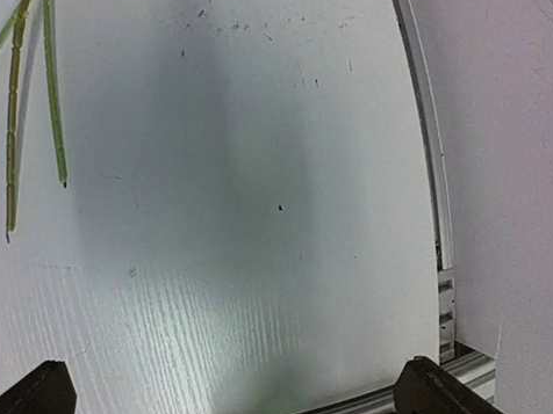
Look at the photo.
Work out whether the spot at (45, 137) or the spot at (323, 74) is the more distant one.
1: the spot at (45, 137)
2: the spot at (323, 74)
2: the spot at (323, 74)
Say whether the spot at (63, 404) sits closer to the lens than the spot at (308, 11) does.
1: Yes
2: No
1: Yes
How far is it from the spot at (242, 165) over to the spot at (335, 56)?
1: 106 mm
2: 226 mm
1: 106 mm
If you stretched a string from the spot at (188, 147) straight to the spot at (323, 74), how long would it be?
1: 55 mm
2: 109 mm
2: 109 mm
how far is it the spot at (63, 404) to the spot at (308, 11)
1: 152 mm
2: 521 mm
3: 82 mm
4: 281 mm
4: 281 mm
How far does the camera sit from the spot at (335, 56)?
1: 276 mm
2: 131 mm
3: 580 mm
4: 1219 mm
1: 276 mm
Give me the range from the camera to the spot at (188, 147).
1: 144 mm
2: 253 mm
2: 253 mm
